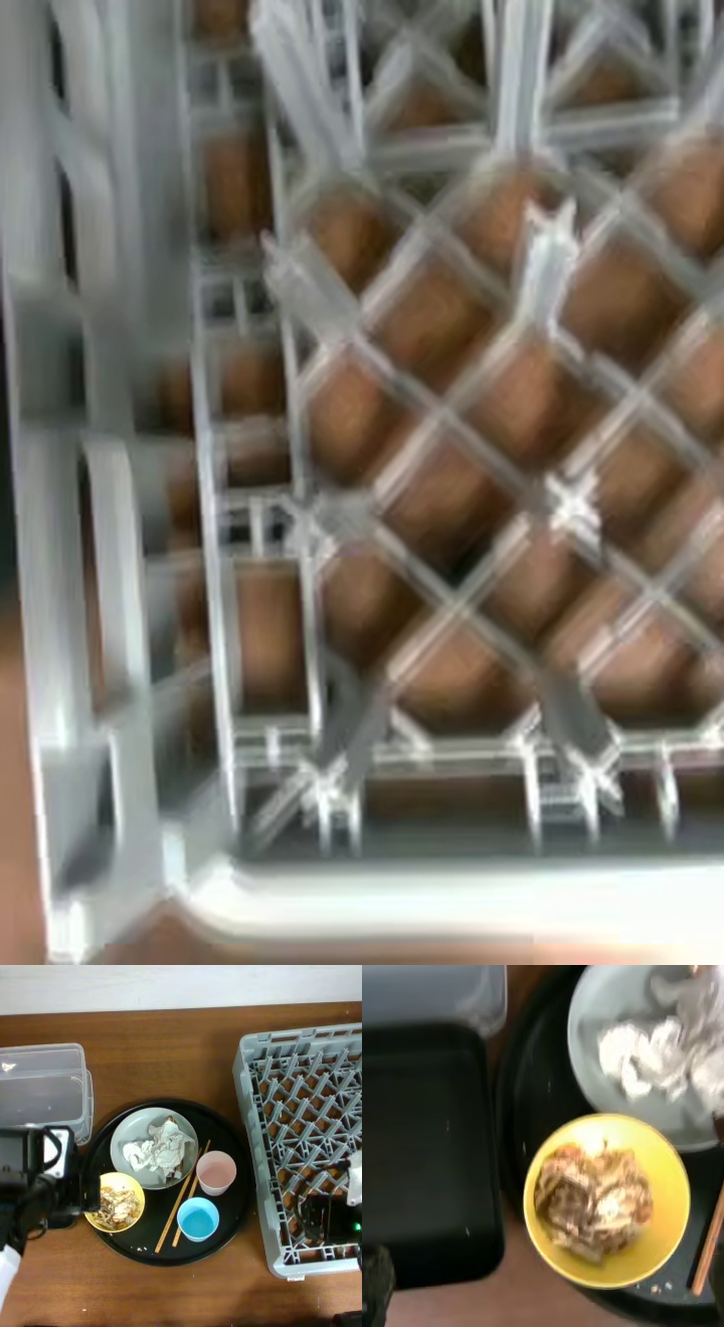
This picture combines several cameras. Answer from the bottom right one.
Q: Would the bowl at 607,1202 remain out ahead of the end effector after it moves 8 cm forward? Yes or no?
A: Yes
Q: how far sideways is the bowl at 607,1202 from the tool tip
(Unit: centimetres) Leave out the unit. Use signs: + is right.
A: 4.1
